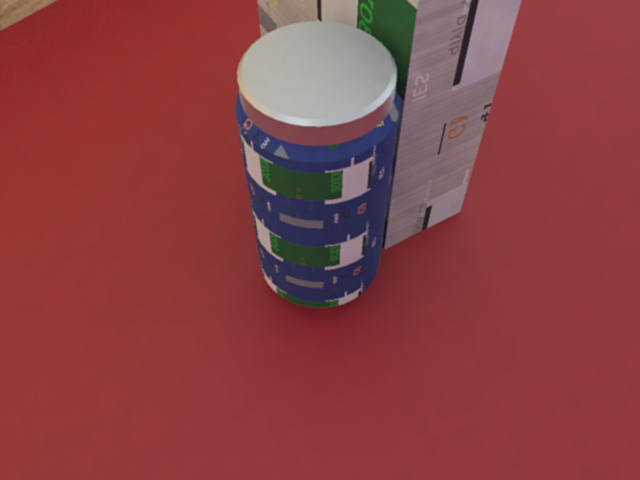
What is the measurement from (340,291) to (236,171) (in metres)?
0.14

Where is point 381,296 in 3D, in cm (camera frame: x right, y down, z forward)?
(3.8, 3.5, 37.0)

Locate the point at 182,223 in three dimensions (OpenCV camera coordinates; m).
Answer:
(-0.092, -0.011, 0.404)

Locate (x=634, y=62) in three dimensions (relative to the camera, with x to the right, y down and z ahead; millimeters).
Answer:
(259, -146, 497)

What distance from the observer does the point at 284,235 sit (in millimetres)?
307

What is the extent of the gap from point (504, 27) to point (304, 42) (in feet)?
0.32

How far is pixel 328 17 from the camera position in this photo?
0.32 meters

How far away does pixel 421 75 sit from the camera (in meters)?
0.28

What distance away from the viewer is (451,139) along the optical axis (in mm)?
335

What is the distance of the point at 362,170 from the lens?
0.27m

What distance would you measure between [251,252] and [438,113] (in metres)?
0.15

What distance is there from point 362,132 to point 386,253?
0.15 meters

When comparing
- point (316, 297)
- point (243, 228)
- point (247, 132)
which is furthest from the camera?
point (243, 228)

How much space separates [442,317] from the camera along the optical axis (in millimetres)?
361

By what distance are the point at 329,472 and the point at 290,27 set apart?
0.22m

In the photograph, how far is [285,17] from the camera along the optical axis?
372 mm

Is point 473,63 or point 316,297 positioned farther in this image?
point 316,297

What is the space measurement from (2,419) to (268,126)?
0.729 feet

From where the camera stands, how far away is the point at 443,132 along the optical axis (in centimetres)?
32.5

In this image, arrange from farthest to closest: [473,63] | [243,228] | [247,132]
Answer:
1. [243,228]
2. [473,63]
3. [247,132]

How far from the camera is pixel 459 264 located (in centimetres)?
38.3

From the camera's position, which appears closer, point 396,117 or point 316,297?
point 396,117

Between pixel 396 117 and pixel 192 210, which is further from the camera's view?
pixel 192 210
